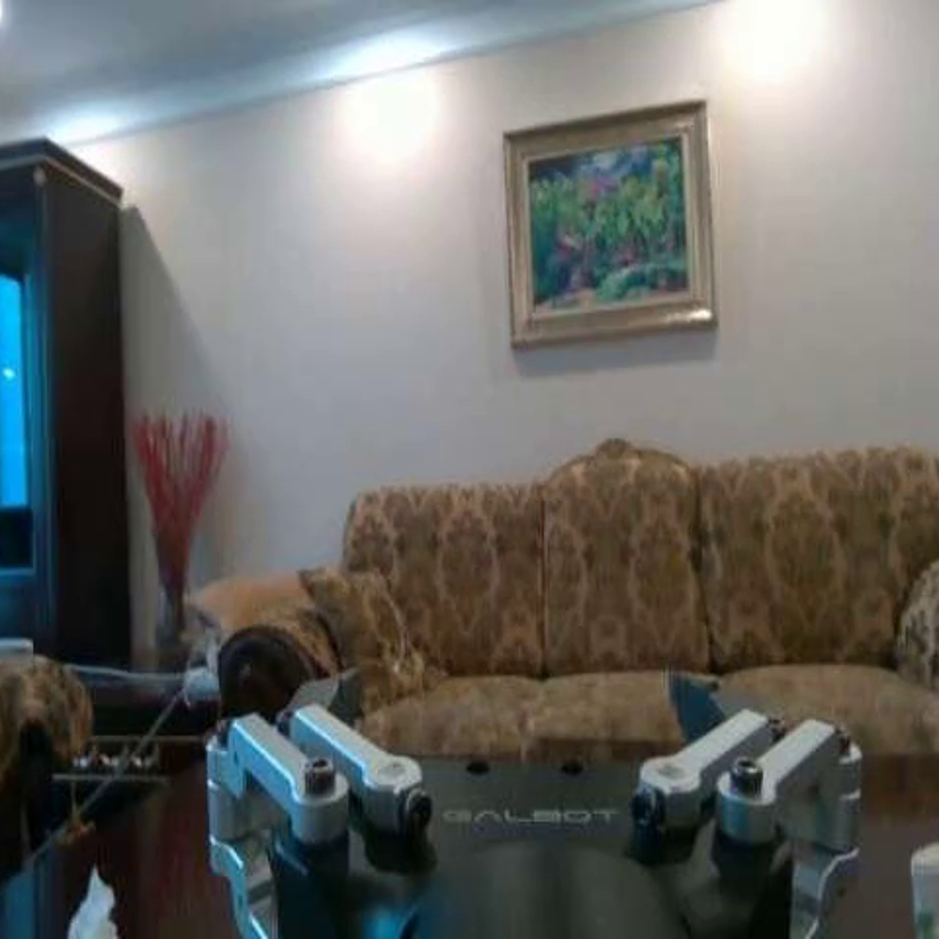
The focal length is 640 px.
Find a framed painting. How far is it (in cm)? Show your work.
Location: (609, 194)
Edge pixels: (508, 228), (709, 219)
Size in pixels = √((709 - 508)² + (228 - 219)²) = 201 px
Actual size ≈ 76.0 cm
Depth = focal length · actual size / size in pixels = 640 · 76.0 / 201 = 242.0 cm
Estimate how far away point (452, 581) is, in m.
2.217
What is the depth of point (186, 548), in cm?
265.9
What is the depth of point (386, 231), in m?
2.656
